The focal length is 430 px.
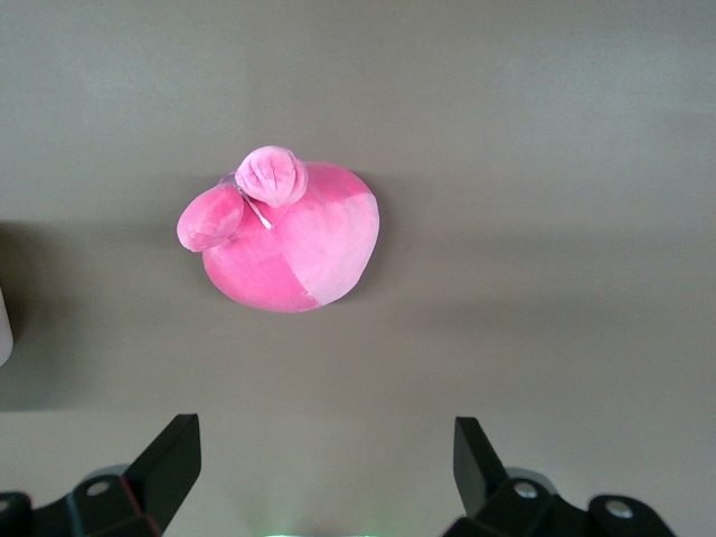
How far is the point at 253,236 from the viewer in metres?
0.37

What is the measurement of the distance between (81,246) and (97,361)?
0.15 metres

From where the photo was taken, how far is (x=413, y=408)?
596mm

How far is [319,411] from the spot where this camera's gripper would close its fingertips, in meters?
0.45

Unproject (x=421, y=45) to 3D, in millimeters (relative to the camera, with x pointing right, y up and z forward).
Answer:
(65, 244, 466)

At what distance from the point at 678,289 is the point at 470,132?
13.61 inches

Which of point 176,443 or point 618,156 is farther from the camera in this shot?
point 618,156

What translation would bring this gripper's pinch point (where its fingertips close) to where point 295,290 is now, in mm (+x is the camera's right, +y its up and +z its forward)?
(-49, 41, 238)

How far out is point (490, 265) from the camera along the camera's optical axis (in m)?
0.54

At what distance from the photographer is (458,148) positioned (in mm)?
498

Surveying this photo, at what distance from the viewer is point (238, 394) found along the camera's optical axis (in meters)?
0.58

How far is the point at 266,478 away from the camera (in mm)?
624

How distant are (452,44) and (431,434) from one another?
498mm

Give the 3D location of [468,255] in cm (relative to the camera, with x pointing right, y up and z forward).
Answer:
(13.3, 1.8, 53.6)

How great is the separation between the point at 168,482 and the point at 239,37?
462 mm

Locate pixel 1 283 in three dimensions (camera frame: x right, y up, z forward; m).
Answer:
(-0.443, -0.016, 0.529)

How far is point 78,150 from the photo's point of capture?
487 mm

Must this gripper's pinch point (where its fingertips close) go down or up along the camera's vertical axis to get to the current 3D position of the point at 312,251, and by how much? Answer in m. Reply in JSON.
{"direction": "up", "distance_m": 0.077}

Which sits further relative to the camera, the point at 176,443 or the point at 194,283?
the point at 194,283

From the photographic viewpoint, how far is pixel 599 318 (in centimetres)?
56.5

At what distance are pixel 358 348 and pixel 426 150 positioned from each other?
26.3 centimetres

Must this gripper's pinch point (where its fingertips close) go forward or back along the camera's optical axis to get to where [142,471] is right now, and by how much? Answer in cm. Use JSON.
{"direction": "back", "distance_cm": 4.9}

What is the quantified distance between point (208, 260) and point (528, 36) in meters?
0.41

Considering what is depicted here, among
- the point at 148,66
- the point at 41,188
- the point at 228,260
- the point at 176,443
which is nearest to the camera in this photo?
the point at 176,443

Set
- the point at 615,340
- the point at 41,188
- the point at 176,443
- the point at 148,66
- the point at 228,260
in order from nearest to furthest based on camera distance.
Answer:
1. the point at 176,443
2. the point at 228,260
3. the point at 148,66
4. the point at 41,188
5. the point at 615,340

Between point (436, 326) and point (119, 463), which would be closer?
point (436, 326)

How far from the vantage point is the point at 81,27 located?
0.45m
